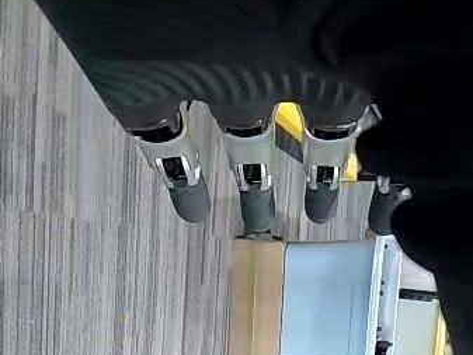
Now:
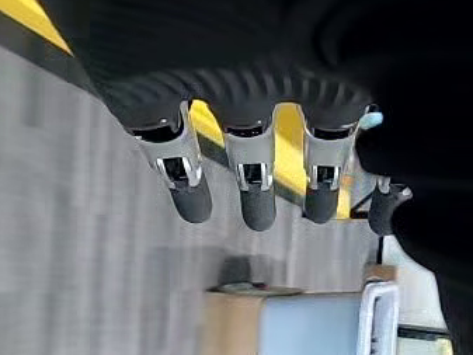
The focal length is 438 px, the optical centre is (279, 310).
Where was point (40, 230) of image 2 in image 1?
[118, 174]
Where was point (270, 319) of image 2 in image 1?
[291, 261]
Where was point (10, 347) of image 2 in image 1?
[98, 267]
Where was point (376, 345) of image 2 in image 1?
[384, 288]
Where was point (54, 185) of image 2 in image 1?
[128, 137]
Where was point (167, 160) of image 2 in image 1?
on the gripper
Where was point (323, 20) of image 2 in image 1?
on the gripper
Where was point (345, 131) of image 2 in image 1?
on the gripper
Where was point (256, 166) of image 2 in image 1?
on the gripper
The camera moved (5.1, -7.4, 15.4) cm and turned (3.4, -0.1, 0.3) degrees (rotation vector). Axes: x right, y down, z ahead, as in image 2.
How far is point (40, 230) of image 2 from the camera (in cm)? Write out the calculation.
In image 1: (118, 174)
Lens distortion: small
Without the rotation = (118, 174) rotated by (-3.4, 0.1, -0.3) degrees = (121, 203)
Disparity in x = 121 − 40 = 81 px
Pixels from centre = 121 − 279 = -158 px
Depth = (focal length × move right − pixels from centre × move ahead) / disparity = (438 × 5.1 − (-158) × 15.4) / 81 = (2233.8 − (-2433.2)) / 81 = 4667 / 81 = 57.6 cm
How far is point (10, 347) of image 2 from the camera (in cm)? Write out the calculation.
In image 1: (98, 267)
Lens distortion: small
Without the rotation = (98, 267) rotated by (-3.4, 0.1, -0.3) degrees = (99, 294)
Disparity in x = 99 − 10 = 89 px
Pixels from centre = 99 − 279 = -180 px
Depth = (focal length × move right − pixels from centre × move ahead) / disparity = (438 × 5.1 − (-180) × 15.4) / 89 = (2233.8 − (-2772)) / 89 = 5005.8 / 89 = 56.2 cm
